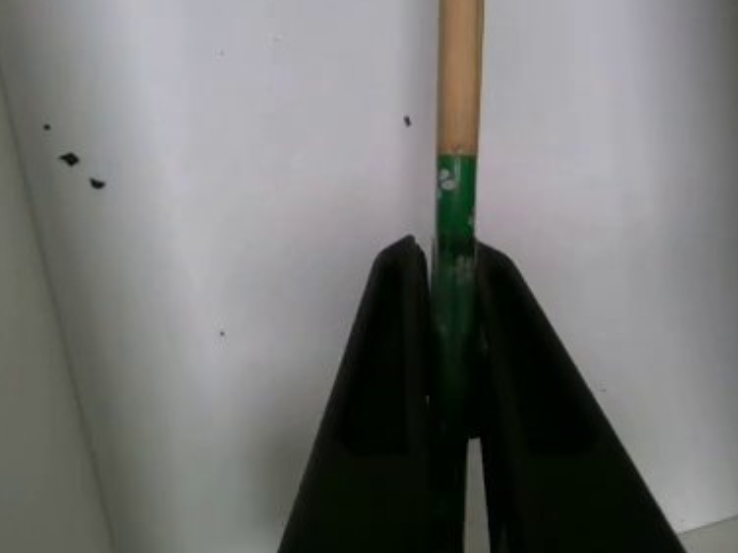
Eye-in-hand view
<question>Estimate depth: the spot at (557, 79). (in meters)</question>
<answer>0.155 m</answer>
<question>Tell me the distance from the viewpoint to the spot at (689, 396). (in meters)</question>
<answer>0.170 m</answer>
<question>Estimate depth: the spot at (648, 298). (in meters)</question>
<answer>0.165 m</answer>
